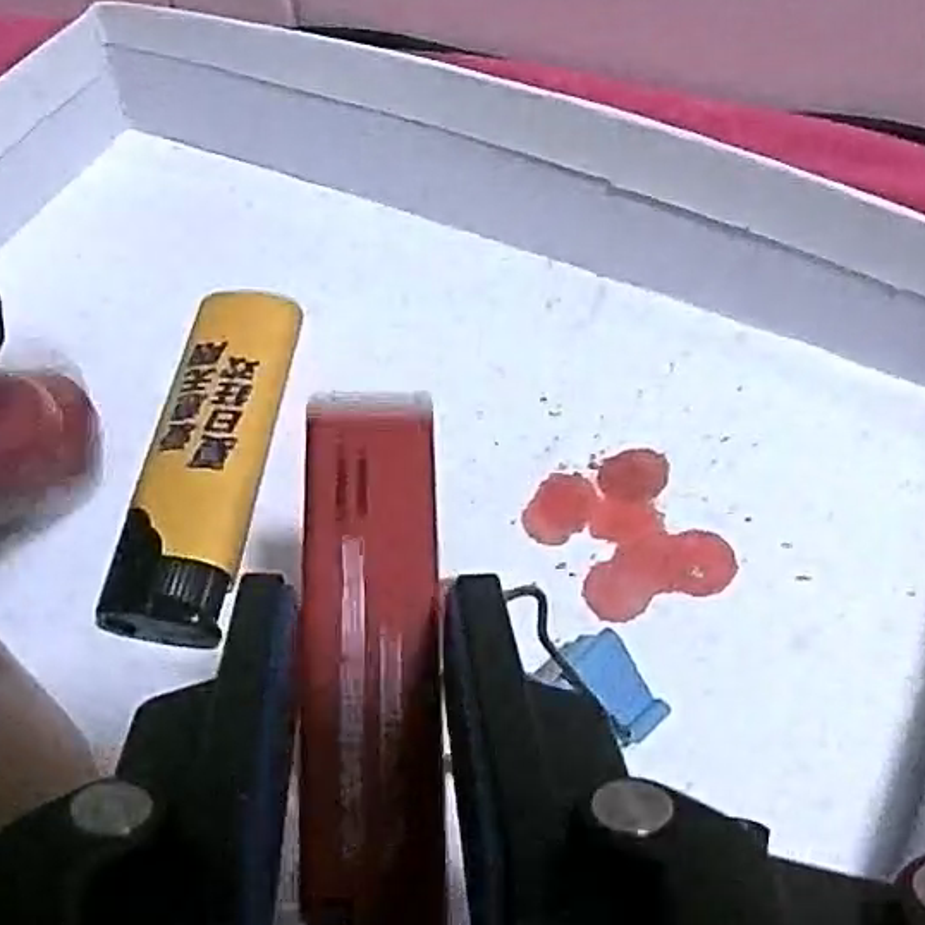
**Question:** From the camera's view, to reach the yellow lighter, which way must the flat red box at pixel (368, 645) travel horizontally?
**Answer:** Left.

**Question:** Is the yellow lighter less broad than 5 cm?
**Answer:** Yep.

**Question:** Camera-relative depth: does the flat red box at pixel (368, 645) move closer or farther to get to the yellow lighter?
**Answer:** Farther.

